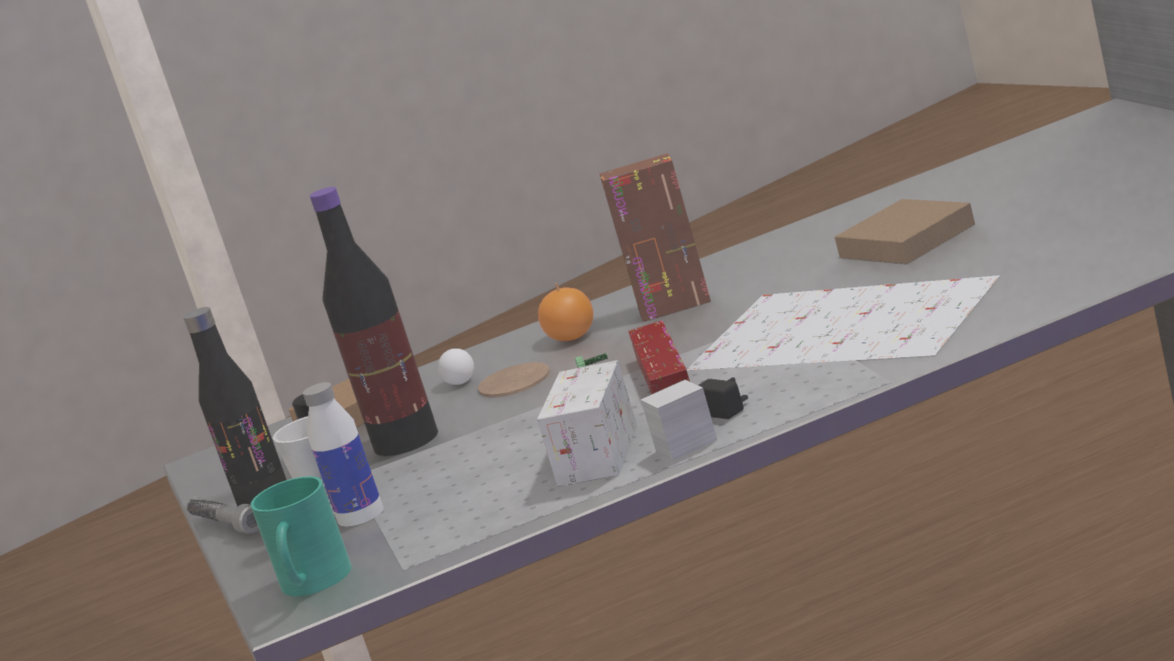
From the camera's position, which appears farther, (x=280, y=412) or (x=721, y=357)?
(x=280, y=412)

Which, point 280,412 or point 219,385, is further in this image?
point 280,412

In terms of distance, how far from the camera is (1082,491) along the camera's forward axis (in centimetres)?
379.6

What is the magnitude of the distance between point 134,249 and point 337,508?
3154 mm

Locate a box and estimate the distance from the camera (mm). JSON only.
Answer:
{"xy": [587, 423], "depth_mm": 2068}

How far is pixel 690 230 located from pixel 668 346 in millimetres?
235

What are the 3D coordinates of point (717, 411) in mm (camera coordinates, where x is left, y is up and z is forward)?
(-134, -84, 2145)

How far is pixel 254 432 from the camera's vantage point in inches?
87.85

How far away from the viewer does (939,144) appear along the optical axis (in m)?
6.102

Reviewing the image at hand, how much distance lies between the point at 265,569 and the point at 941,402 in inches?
97.60

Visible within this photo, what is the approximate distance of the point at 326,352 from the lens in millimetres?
5486

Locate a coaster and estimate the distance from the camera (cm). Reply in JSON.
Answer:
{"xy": [514, 379], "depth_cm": 242.7}

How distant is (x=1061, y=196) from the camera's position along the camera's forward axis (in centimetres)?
250.5

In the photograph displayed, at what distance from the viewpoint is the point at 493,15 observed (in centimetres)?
563.5

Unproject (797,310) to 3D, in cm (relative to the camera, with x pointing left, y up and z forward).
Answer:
(-24.1, 2.3, 238.6)

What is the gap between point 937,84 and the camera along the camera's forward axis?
653.1 centimetres

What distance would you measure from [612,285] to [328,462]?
142.34 inches

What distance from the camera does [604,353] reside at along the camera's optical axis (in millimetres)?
2396

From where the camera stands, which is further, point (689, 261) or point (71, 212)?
point (71, 212)
